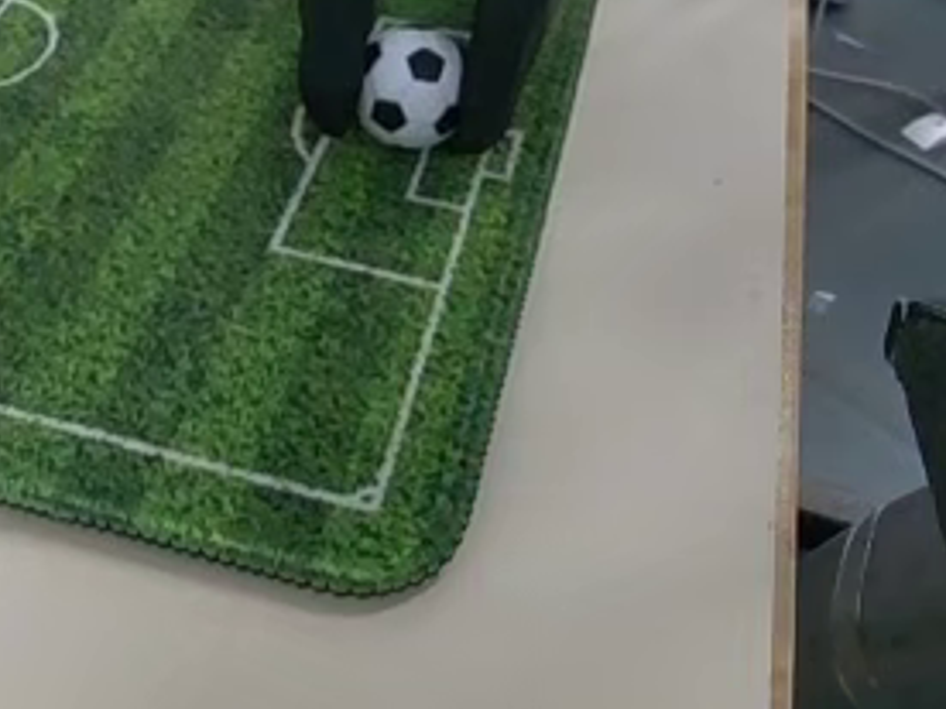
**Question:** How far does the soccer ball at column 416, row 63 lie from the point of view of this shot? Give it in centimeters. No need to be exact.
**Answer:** Close to 24 centimeters.

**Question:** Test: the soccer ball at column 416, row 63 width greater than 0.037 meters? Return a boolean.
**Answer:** False

